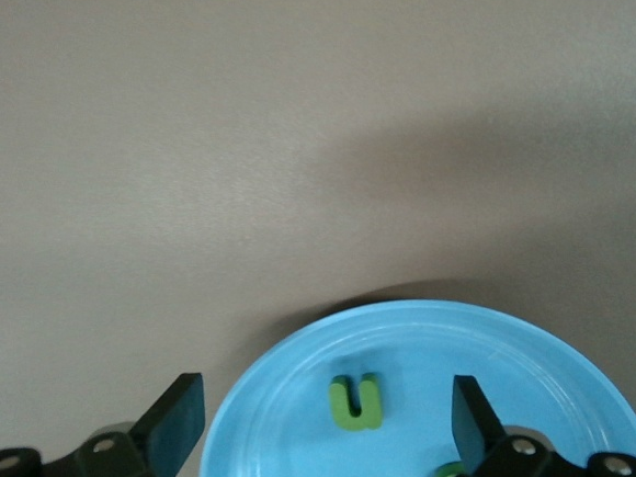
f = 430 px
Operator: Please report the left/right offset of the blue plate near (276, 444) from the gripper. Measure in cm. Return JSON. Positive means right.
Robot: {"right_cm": -2.8}
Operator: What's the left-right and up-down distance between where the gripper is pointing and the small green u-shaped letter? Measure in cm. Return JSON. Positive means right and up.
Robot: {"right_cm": 0.8, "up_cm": -2.1}
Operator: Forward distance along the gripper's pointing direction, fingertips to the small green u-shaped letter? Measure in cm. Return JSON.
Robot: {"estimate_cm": 2.6}
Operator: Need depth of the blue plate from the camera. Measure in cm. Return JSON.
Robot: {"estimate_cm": 20.6}
